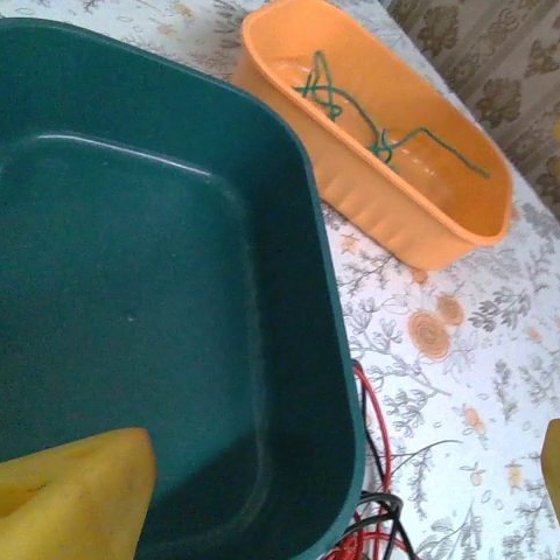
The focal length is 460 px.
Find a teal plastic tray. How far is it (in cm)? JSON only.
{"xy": [149, 280], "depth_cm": 24.0}
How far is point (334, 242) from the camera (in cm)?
33.7
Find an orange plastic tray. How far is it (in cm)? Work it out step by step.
Position in the image: (432, 212)
Edge pixels: (244, 23), (491, 244)
Span in pixels = √((491 - 244)² + (244 - 23)²) = 331 px
Actual span ≈ 22.6 cm
Depth = focal length × actual span / span in pixels = 460 × 22.6 / 331 = 31.4 cm
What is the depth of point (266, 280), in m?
0.27
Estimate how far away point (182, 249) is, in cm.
26.0
